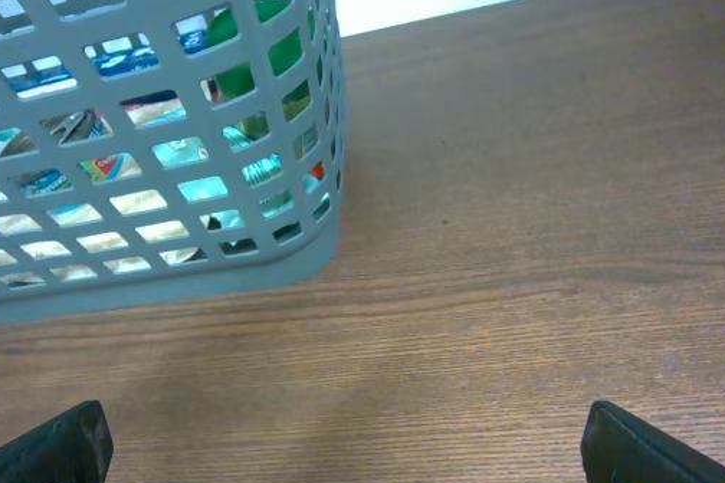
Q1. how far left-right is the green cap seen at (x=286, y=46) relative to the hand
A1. Left 2.8 cm.

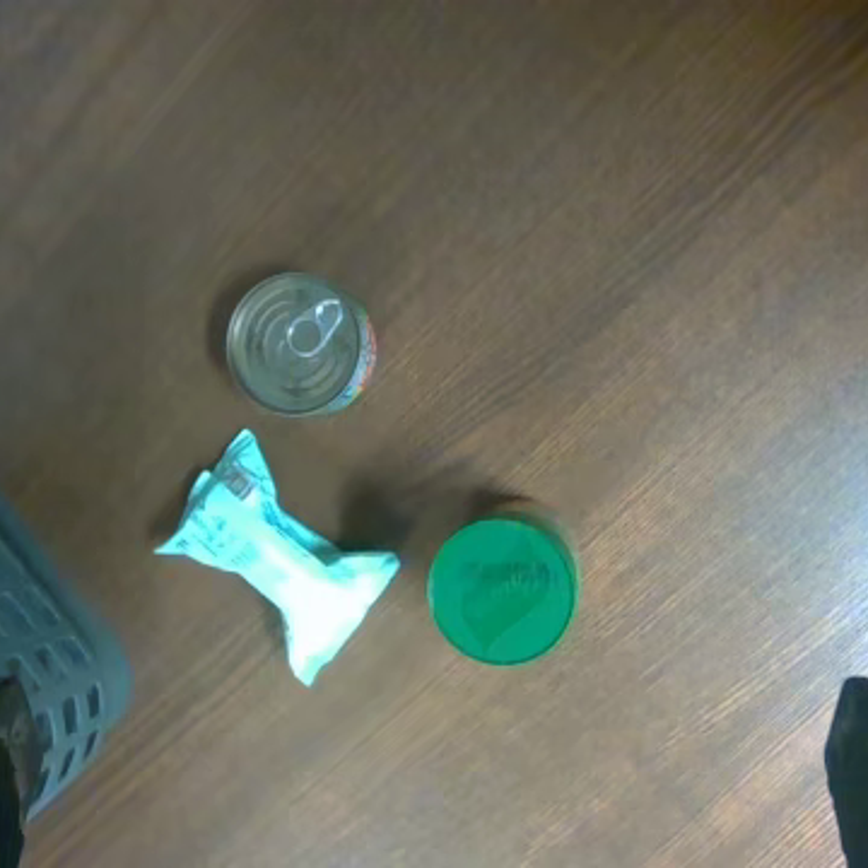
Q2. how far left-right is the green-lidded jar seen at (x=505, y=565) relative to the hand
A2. Right 2.9 cm.

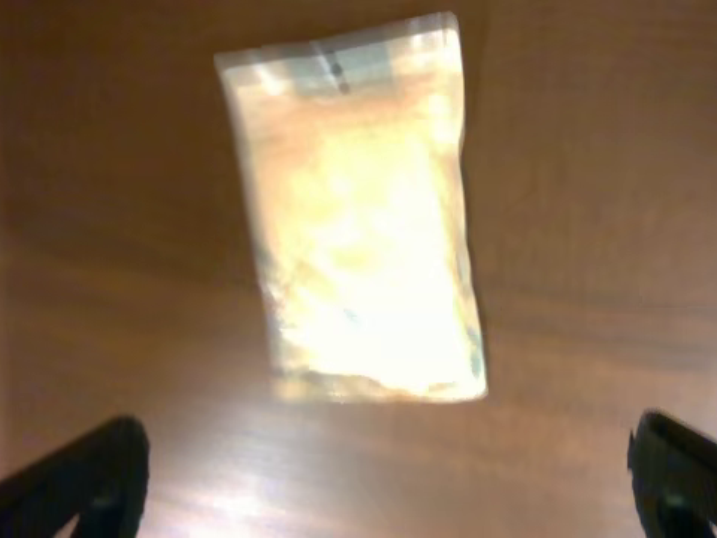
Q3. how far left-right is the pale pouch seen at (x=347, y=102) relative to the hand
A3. Left 3.7 cm.

